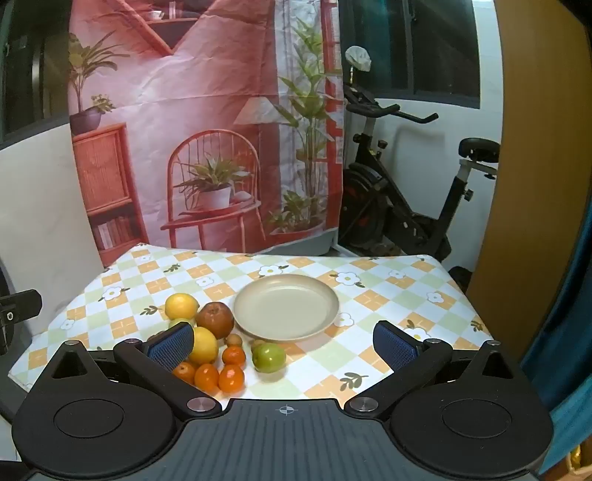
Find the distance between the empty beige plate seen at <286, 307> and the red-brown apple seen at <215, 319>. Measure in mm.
147
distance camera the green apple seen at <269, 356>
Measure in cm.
37.5
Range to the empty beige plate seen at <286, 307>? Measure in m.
0.524
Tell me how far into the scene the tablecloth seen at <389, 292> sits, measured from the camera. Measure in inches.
21.8
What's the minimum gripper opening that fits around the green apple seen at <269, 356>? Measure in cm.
5.0
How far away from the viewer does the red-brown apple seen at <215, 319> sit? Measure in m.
0.435
